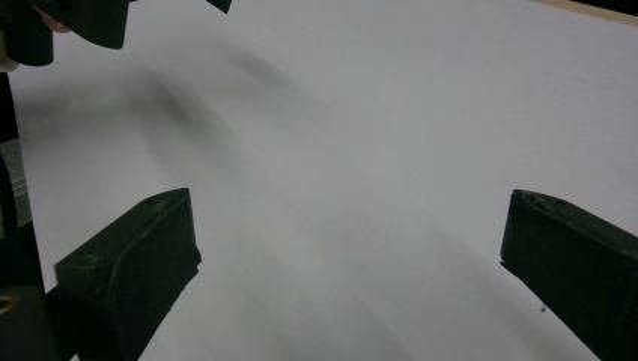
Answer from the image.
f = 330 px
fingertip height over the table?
About 5.2 cm
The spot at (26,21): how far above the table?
About 6.9 cm
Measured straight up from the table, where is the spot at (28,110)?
About 0.0 cm
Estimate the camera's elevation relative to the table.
About 14.0 cm
